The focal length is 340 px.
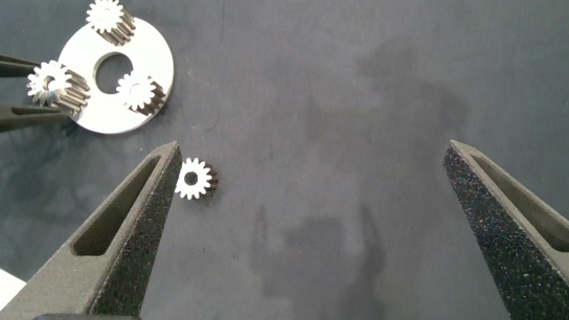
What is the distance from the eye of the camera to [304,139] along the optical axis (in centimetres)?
36.3

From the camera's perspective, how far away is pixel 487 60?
35.7cm

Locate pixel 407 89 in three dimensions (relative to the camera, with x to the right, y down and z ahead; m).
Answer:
(0.129, -0.074, 0.360)

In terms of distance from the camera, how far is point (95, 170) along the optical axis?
0.379 m

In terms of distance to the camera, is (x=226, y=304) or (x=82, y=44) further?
(x=82, y=44)

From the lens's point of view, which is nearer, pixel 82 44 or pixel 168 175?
pixel 168 175

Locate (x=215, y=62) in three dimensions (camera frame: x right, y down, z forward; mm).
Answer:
(-77, -110, 385)

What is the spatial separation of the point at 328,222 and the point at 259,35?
0.220 metres

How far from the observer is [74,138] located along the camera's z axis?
1.269 ft

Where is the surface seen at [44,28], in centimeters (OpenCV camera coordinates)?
(-29.2, -16.0, 41.1)

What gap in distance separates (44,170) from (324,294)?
1.123 feet

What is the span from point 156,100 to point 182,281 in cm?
19.6

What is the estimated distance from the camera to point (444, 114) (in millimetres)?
353

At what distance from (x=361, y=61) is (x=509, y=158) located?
0.592 feet

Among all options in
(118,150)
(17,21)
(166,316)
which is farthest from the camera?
(17,21)

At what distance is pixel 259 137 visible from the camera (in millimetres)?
367

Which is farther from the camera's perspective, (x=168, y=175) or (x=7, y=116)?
(x=7, y=116)

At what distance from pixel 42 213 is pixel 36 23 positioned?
0.764 ft

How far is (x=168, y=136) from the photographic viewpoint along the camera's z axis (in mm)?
376

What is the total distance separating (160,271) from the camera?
35.6 centimetres

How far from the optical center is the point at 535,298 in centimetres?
7.9

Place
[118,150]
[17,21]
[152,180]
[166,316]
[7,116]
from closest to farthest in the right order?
1. [152,180]
2. [7,116]
3. [166,316]
4. [118,150]
5. [17,21]

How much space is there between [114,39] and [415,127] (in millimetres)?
343
